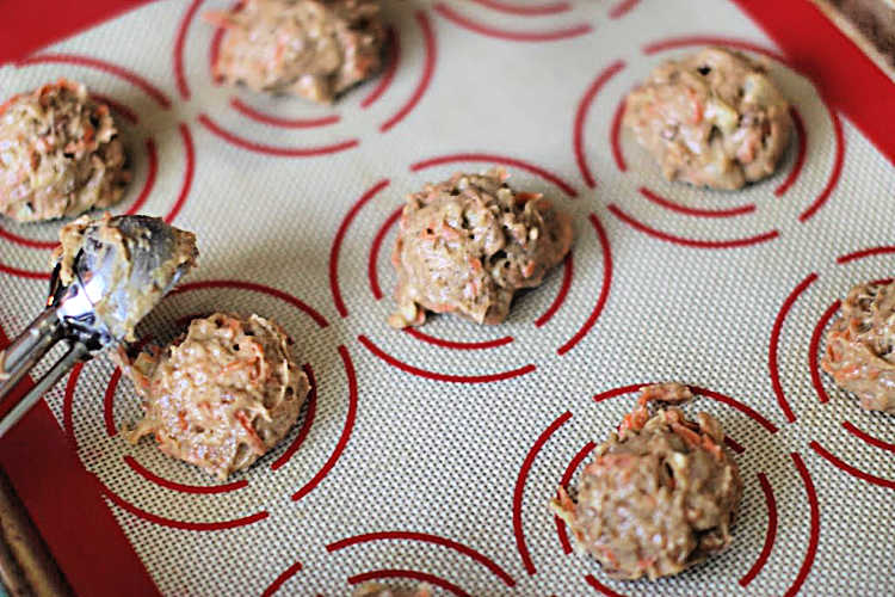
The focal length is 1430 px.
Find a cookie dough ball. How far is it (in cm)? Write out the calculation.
Location: (656, 491)
Edges: (606, 572), (704, 414)
Size in the image = √((704 − 606)² + (572 − 414)²) = 186 px
Actual size ≈ 4.1 cm
Depth = focal length × actual size / size in the image = 1430 × 4.1 / 186 = 31.5 cm
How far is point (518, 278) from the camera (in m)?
0.348
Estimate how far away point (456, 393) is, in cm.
34.6
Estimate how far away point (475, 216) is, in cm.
34.4
